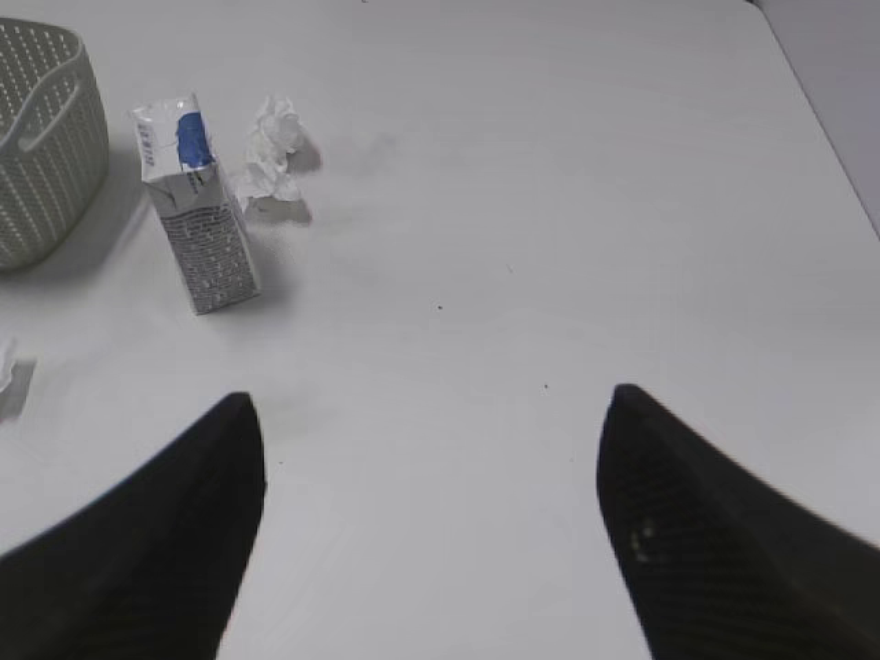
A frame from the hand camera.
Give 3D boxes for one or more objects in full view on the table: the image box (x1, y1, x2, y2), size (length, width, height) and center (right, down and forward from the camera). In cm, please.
- white carton: [132, 95, 260, 314], [5.9, 3.8, 10.1], [-12.9, -6.3, 36.8] cm

